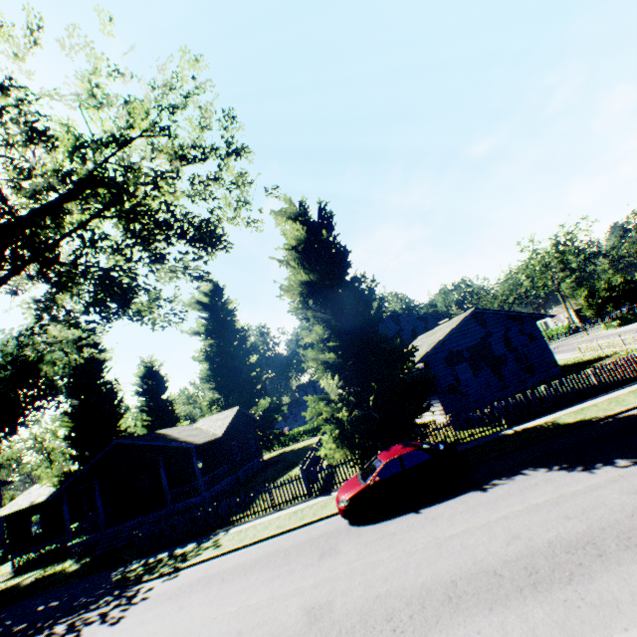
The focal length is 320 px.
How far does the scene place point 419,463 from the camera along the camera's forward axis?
1148 centimetres

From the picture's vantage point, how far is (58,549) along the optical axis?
27.1m

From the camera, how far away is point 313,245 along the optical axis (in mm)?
17797

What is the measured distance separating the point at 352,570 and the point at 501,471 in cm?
629

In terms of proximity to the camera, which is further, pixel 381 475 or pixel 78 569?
pixel 78 569

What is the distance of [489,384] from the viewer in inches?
814

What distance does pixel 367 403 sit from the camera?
15422 millimetres

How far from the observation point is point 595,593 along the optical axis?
5.13 meters

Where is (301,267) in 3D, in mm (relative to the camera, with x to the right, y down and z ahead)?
(-1001, -2947, 18312)

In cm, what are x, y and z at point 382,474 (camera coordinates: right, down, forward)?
(231, 560, 1145)

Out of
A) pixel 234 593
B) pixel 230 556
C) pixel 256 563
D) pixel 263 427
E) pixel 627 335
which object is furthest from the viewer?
pixel 263 427

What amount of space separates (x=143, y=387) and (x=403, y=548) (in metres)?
42.2

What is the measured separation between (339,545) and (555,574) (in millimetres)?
5994

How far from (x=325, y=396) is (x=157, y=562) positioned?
10.5 m

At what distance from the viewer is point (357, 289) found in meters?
17.1

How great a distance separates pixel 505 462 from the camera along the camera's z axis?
11781 mm

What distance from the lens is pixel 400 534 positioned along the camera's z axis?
9.21m

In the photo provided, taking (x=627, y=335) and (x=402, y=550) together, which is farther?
(x=627, y=335)

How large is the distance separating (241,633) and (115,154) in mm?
10713

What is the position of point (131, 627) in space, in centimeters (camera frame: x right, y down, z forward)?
(-556, 921, 949)

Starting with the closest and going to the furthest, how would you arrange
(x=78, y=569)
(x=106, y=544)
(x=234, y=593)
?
(x=234, y=593), (x=78, y=569), (x=106, y=544)

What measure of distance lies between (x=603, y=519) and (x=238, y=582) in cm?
992

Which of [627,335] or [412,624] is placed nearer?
[412,624]
